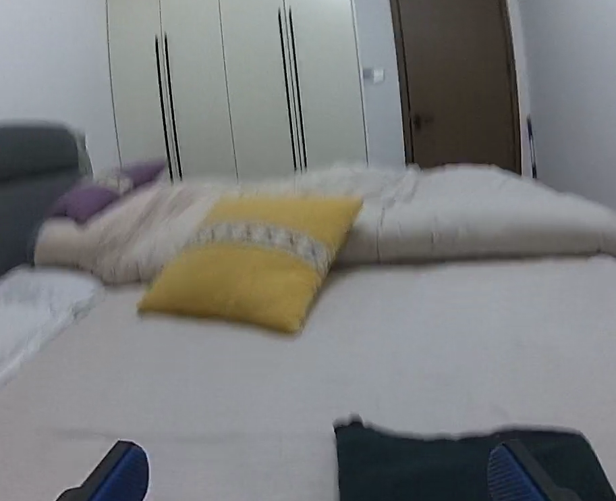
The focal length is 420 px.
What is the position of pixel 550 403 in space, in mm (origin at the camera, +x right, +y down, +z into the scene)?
(305, 180, 425)

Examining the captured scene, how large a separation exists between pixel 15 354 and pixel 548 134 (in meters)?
3.10

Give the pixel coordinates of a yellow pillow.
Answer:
(256, 267)

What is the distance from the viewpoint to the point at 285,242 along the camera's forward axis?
0.83 m

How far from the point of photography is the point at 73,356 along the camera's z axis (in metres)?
0.69

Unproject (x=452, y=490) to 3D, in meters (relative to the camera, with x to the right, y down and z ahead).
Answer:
(0.122, 0.197, 0.286)

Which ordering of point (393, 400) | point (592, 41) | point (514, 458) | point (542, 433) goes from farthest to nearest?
point (592, 41) > point (393, 400) > point (542, 433) > point (514, 458)

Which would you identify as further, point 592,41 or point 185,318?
point 592,41

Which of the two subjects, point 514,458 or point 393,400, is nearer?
point 514,458

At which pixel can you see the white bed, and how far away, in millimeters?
[249,381], 566 millimeters

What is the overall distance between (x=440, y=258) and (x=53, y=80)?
2206 mm

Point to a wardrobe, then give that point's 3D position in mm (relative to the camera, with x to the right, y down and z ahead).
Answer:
(235, 57), at (-446, -1220, 2358)

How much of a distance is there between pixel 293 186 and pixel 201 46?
168.2 cm

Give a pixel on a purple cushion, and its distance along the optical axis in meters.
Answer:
(94, 199), 1.149 meters

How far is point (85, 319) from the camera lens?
0.88 metres

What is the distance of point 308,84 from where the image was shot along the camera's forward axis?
2.38 m

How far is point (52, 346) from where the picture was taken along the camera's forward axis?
74.5cm

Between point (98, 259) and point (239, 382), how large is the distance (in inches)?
28.95

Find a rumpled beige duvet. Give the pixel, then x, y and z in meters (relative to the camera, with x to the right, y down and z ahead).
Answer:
[485, 226], at (0.427, -0.069, 0.935)

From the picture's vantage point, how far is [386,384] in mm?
522

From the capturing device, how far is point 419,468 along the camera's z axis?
12.56 inches

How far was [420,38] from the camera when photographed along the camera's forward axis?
8.576 feet

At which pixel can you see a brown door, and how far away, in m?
[458, 71], 2.665 m
